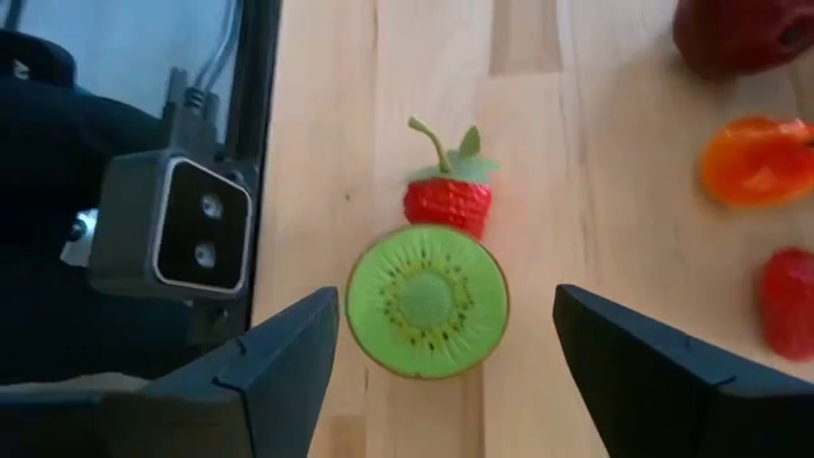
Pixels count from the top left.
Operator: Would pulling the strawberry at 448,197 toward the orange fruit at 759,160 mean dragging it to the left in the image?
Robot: no
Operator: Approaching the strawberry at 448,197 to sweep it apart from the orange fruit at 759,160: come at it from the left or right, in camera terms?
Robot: right
